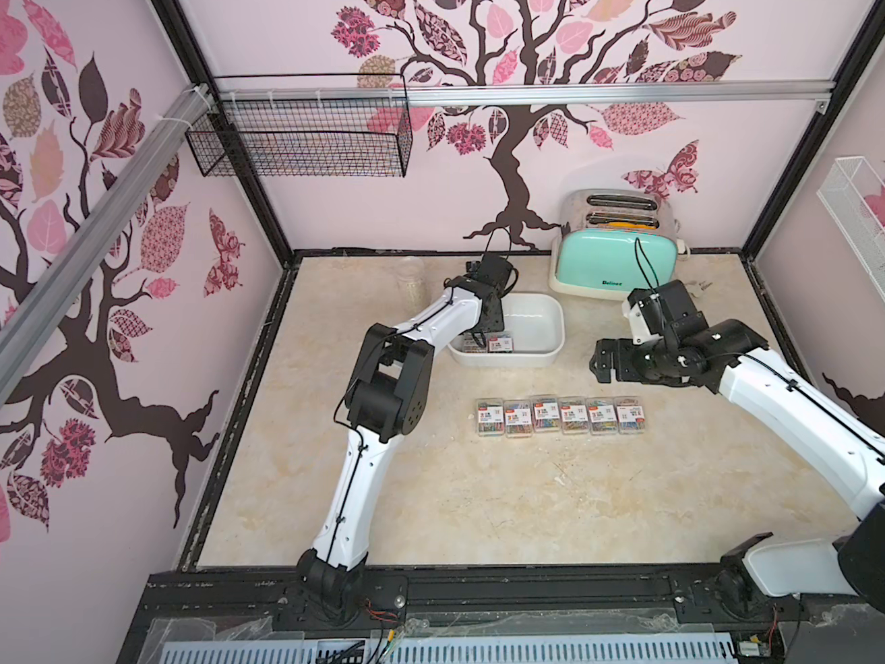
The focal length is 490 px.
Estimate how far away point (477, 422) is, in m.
0.93
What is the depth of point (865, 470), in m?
0.44
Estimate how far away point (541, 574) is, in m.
0.79
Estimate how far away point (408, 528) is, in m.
0.84
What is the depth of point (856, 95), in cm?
92.3
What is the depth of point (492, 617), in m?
0.74
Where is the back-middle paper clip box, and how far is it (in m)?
(603, 410), 0.932 m
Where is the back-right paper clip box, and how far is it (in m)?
(575, 411), 0.932 m
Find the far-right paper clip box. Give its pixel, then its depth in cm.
(545, 410), 93.5 cm
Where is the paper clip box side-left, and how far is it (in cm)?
(519, 413), 93.0 cm
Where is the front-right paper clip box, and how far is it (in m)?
(631, 419), 0.928 m
